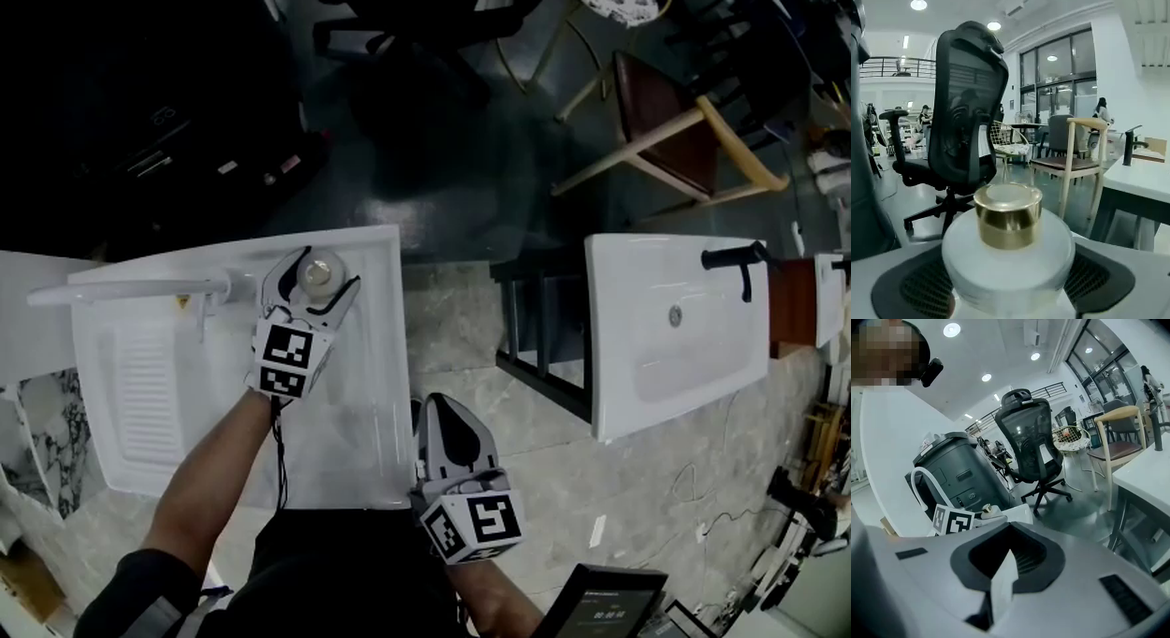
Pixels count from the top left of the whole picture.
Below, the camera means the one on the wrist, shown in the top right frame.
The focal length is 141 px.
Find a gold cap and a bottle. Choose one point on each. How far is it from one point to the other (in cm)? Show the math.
Gold cap: pixel (1007, 214), depth ~ 4.8 cm
Bottle: pixel (1007, 264), depth ~ 5.0 cm
Offset in the image plane ~ 2.2 cm
Depth offset = 5.0 - 4.8 = 0.2 cm
Straight-line distance = sqrt(offset in the image plane**2 + depth offset**2) = sqrt(2.2**2 + 0.2**2) = 2.2 cm
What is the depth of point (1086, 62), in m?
3.558
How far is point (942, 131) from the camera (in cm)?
54.8
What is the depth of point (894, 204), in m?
1.116
